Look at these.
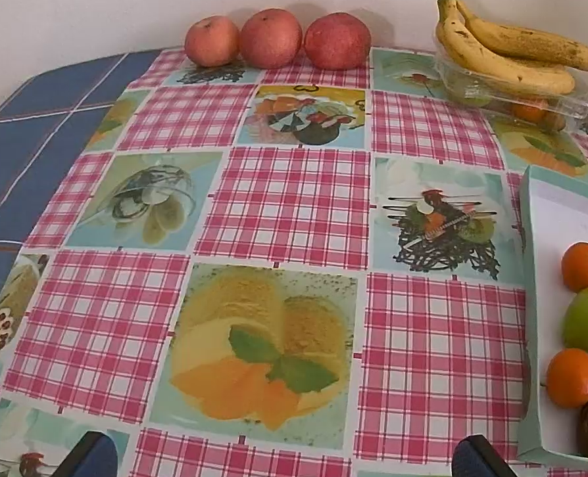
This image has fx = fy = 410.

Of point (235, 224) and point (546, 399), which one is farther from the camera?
My answer is point (235, 224).
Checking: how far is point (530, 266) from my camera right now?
242 millimeters.
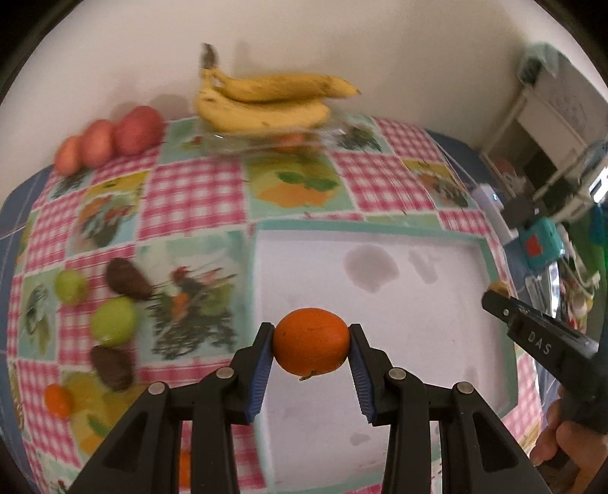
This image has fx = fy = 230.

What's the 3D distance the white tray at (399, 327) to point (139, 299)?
246 millimeters
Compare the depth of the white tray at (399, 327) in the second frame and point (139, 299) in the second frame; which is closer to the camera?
Should be point (139, 299) in the second frame.
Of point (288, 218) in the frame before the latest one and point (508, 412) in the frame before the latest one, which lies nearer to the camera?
I'd say point (508, 412) in the frame before the latest one.
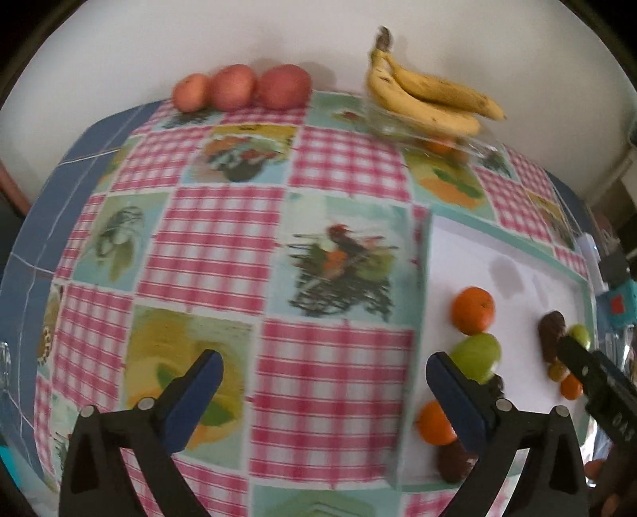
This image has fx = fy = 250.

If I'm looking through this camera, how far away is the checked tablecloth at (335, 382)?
It's roughly 164 millimeters from the lens.
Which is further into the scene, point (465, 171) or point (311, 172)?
Point (465, 171) sits farther back.
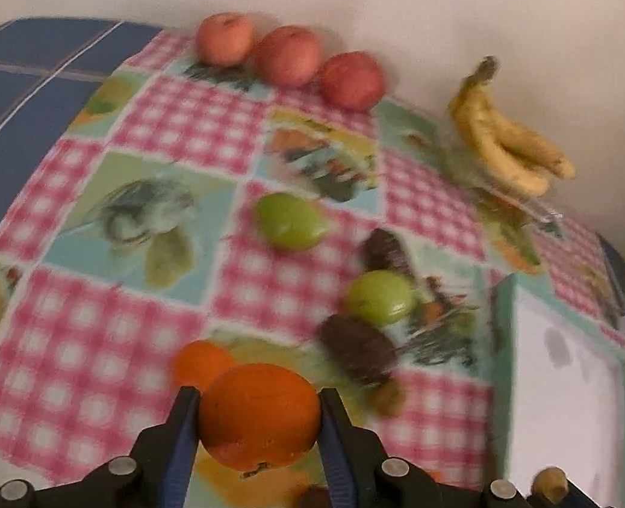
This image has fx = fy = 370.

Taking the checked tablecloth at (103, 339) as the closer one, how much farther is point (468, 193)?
Approximately 232 millimeters.
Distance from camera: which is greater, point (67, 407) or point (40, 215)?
My answer is point (40, 215).
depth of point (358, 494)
Close to 63 millimeters.
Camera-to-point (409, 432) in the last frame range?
Roughly 230 millimeters.
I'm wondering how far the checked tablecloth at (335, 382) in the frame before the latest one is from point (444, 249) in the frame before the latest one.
Estimated: 155 millimeters.
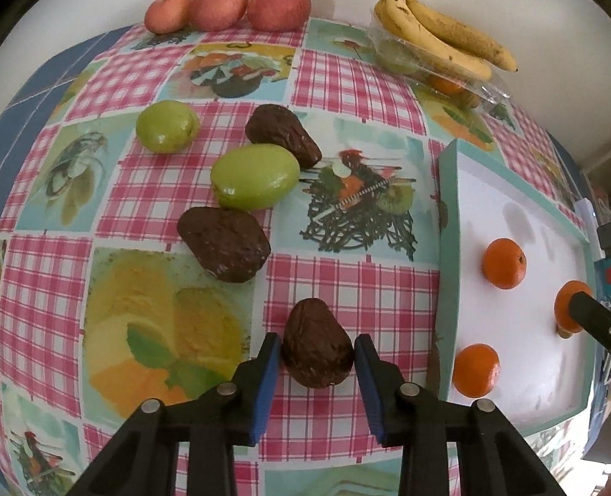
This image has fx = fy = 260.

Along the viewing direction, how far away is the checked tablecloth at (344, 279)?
About 153 millimeters from the camera.
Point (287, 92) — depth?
Its depth is about 194 millimeters.
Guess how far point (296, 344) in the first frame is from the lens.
Roughly 238 millimeters.
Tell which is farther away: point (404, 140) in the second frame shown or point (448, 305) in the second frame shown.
Farther: point (404, 140) in the second frame shown
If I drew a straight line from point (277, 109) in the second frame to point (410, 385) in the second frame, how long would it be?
284 millimeters
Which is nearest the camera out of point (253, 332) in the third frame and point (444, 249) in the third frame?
Point (253, 332) in the third frame, by the look of it.
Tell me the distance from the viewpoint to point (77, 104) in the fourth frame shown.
Somewhere near 283 millimeters.
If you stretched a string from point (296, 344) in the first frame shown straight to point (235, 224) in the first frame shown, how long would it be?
Estimated: 110 millimeters.
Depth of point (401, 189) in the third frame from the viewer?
Roughly 232 millimeters.
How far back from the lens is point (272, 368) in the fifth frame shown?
Roughly 96 millimeters.
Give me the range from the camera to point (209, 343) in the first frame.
Depth: 240 millimeters.
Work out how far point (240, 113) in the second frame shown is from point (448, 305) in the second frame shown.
I'd say 315 millimeters.
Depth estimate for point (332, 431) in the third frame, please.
Around 150 millimeters.
